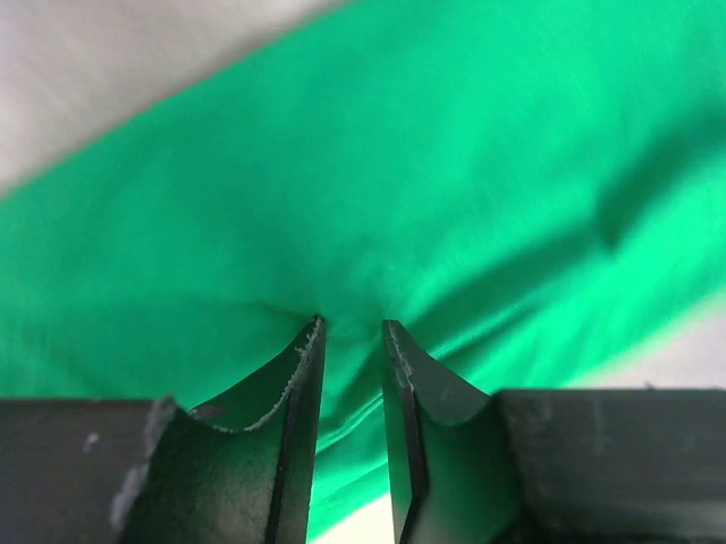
lens-to-spot at column 470, row 18 distance (centimeters):
12.1
farther of the spot at column 376, row 459 and the spot at column 466, row 280:
spot at column 376, row 459
the spot at column 596, row 98 to the spot at column 470, row 18 straight line (centimeters):
5.4
nearest to cam (the spot at column 411, row 296|the spot at column 356, row 85):
spot at column 356, row 85
the spot at column 445, row 320 camera distance (centimeters):
16.1
